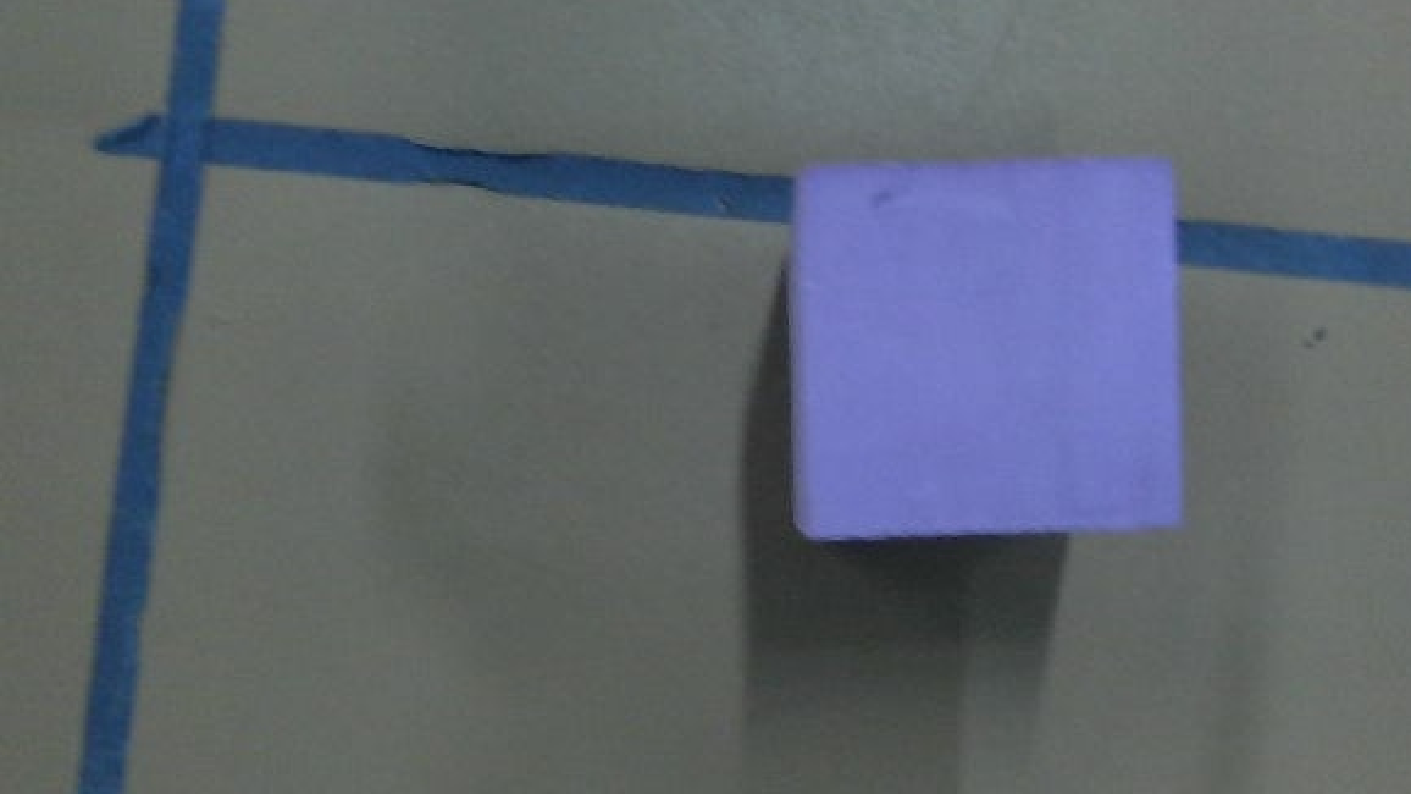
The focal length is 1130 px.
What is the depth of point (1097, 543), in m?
0.238
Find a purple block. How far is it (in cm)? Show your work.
Pixel: (985, 309)
Edge pixels: (793, 353), (1176, 343)
Size in pixels = √((1176 − 793)² + (353 − 343)²) = 383 px
True size ≈ 6.1 cm
Depth = focal length × true size / size in pixels = 1130 × 6.1 / 383 = 18.0 cm
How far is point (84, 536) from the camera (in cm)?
22.9
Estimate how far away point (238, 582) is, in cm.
23.1
